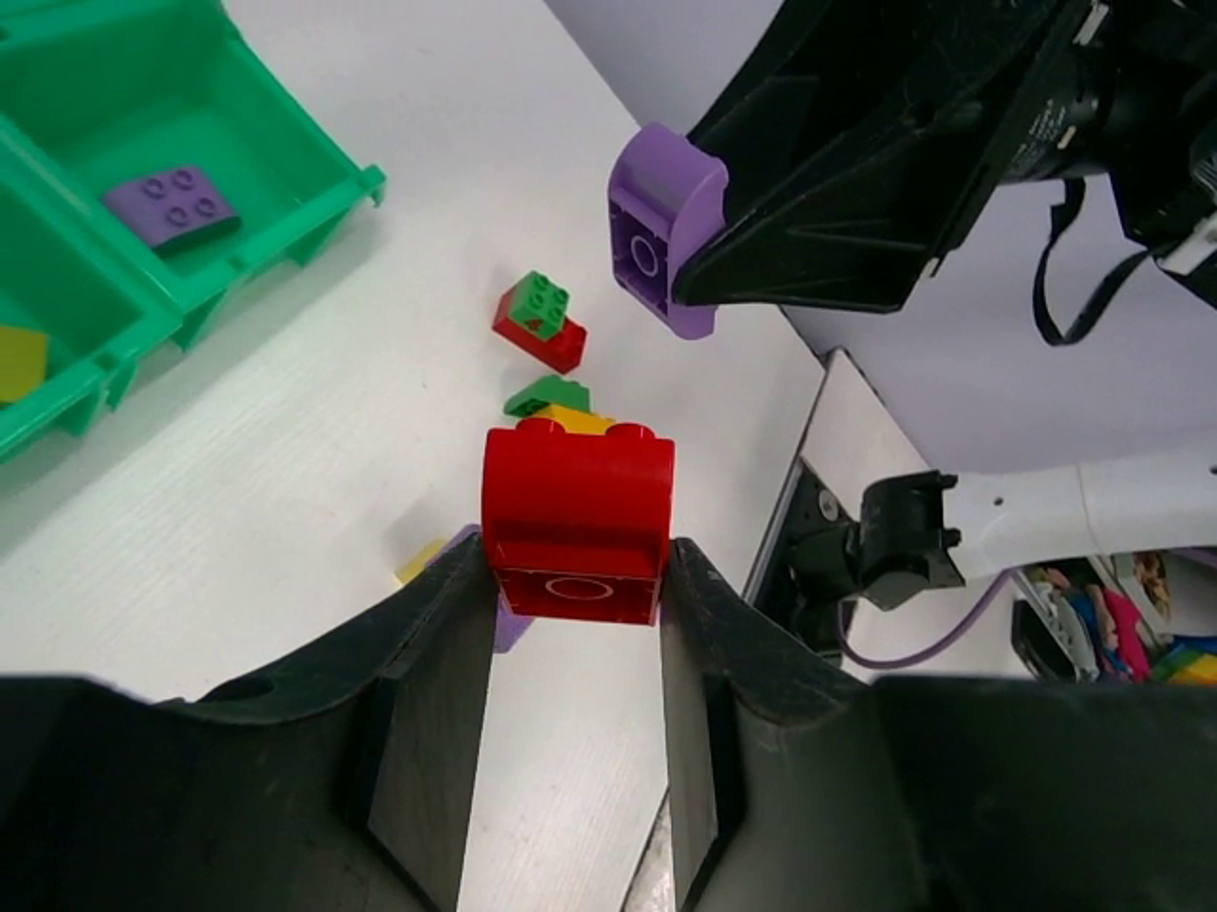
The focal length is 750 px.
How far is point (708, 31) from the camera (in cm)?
66.5
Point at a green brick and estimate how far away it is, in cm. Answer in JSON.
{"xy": [552, 390], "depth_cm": 47.6}
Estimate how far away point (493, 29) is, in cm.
59.5
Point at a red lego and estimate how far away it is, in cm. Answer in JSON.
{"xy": [577, 504], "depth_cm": 12.0}
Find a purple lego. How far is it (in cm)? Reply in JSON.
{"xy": [666, 185], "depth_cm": 20.7}
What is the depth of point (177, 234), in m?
0.353
